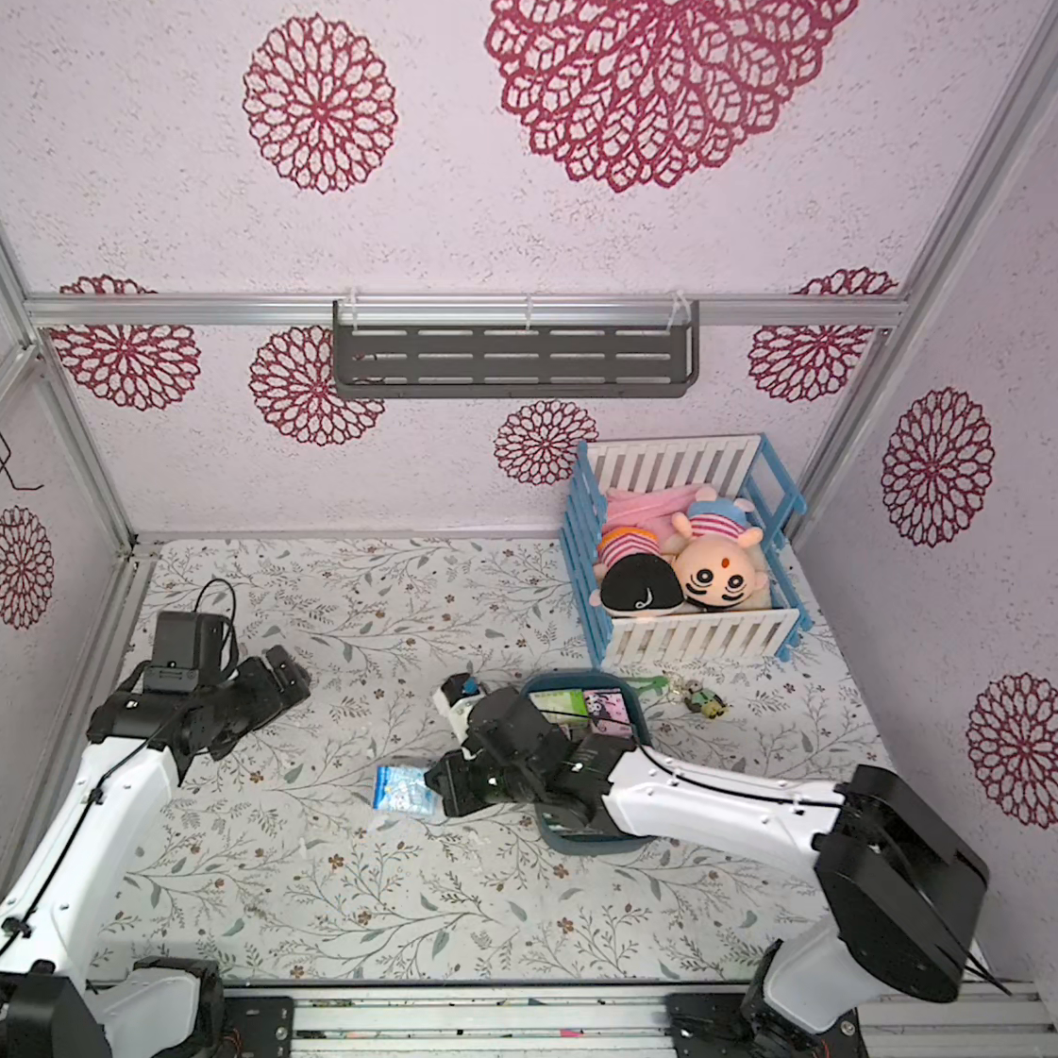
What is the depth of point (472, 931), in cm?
82.9
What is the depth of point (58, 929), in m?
0.426
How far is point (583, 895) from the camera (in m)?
0.857
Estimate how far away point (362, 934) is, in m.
0.827
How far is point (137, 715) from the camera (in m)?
0.566
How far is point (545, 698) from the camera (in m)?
0.960
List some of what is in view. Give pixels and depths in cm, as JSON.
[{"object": "pink plush doll", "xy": [635, 579], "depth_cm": 103.0}, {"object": "blue white toy crib", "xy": [603, 464], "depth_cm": 109.8}]
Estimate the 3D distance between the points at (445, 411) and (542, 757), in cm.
63.4
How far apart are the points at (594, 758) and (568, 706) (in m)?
0.320
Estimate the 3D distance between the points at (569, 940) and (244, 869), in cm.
40.1
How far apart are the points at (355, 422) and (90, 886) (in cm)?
82.0
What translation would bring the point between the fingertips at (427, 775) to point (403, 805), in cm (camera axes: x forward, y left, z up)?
-0.6, 2.8, -3.5
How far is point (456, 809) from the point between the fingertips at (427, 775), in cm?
11.4
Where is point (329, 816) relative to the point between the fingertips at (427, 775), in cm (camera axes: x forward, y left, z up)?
7.4, 12.7, -7.3
